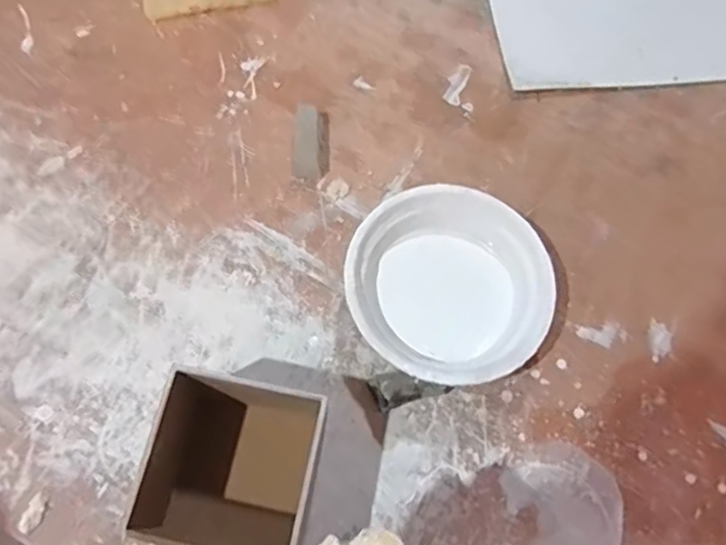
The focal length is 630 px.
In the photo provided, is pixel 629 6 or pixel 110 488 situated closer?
pixel 110 488

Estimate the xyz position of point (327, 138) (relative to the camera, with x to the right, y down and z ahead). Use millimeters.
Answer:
(-36, -135, 626)

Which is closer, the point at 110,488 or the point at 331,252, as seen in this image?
the point at 110,488

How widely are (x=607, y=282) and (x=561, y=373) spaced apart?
0.327ft

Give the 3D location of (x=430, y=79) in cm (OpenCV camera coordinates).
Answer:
(7.3, -20.9, 66.8)

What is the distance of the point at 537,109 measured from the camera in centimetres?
66.2

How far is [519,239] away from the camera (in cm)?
54.7

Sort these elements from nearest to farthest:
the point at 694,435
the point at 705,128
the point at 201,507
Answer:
the point at 201,507 < the point at 694,435 < the point at 705,128

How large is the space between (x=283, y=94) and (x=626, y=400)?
0.440 metres

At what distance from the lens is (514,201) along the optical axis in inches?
24.55

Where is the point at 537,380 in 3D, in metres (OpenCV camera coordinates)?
(0.153, 0.094, 0.563)

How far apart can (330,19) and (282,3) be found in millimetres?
57

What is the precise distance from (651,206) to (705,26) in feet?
0.828

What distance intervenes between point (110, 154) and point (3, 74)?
154 millimetres

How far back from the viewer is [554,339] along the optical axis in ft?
1.897

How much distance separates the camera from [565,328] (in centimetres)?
58.2

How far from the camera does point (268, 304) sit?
1.878 feet

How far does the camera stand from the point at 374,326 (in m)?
0.521

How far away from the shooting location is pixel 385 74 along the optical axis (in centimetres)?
66.6

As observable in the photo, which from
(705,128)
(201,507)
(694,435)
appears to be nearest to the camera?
(201,507)

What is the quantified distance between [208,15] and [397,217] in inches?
12.90

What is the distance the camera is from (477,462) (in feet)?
1.759

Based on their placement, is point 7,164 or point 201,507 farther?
point 7,164
